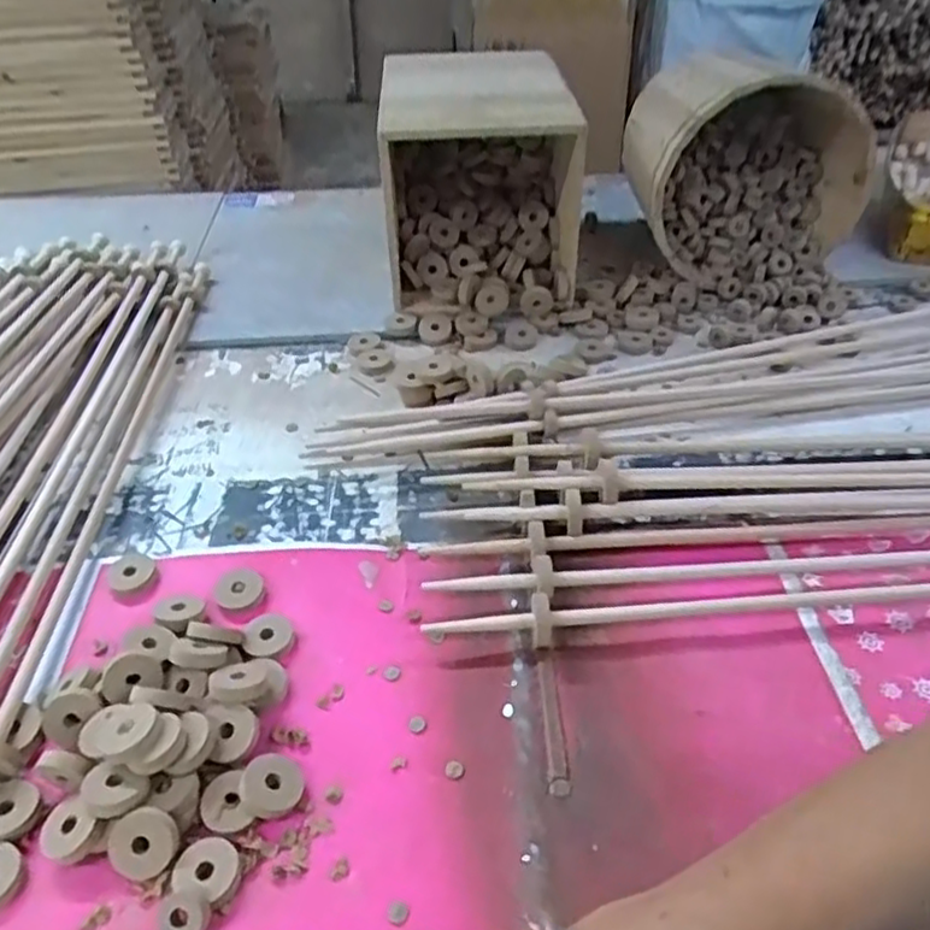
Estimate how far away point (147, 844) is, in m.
0.420
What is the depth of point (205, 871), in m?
0.417
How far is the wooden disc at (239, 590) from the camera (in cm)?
56.4
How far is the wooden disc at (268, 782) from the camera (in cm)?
45.1
